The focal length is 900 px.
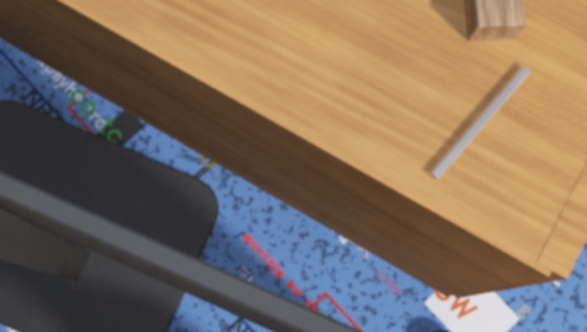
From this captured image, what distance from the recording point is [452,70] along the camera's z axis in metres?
0.502

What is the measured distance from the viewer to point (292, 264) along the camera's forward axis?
0.737m

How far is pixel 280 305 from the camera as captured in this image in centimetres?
30.0

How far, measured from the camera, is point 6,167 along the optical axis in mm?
731

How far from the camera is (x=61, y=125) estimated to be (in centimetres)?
74.0

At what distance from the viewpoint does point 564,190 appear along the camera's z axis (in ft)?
1.616

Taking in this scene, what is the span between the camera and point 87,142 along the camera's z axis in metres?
0.738

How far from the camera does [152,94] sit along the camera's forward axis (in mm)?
616

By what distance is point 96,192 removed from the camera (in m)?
0.731
